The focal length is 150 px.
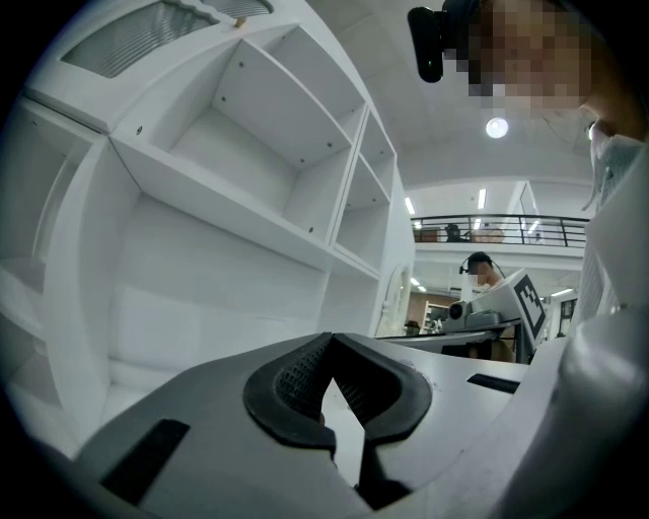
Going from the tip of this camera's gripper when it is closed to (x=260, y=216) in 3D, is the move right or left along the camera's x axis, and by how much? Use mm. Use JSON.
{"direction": "left", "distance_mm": 109}

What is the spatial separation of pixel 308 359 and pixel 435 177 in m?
5.467

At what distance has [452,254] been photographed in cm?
303.3

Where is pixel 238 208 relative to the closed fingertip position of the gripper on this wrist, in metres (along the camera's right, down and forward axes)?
(-0.138, -0.128, 0.091)

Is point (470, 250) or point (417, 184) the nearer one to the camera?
point (470, 250)

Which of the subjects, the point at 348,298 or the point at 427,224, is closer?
the point at 348,298

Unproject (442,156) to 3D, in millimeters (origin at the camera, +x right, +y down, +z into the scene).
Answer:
(3428, -3056, 3422)

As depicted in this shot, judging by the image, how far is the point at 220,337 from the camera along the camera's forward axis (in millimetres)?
365

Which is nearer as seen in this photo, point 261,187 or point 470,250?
point 261,187

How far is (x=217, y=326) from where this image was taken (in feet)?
1.187

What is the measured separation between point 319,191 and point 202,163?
0.331 metres

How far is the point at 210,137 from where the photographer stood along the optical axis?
0.296 meters

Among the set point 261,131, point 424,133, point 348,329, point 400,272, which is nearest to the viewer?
point 261,131

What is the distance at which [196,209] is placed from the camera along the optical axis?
253 mm

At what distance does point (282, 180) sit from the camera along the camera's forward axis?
482 millimetres

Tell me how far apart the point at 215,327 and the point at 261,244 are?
28.1 cm

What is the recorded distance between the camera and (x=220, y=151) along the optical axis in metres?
0.327

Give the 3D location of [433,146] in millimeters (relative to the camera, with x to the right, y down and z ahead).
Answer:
(3218, -3423, 3479)

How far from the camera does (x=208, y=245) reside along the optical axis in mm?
345

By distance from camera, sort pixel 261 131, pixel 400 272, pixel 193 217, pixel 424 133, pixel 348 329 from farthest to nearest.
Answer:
pixel 424 133, pixel 400 272, pixel 348 329, pixel 261 131, pixel 193 217

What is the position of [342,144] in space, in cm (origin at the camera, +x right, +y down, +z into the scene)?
(4.2, -32.6, 37.6)

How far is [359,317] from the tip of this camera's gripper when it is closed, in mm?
460

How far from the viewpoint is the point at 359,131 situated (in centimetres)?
39.7

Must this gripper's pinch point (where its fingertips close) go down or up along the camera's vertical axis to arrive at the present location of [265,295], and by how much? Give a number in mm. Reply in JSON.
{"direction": "down", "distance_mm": 66}

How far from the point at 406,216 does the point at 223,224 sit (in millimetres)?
1818

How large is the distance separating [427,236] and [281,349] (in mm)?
4780

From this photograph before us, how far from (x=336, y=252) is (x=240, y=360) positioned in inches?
11.59
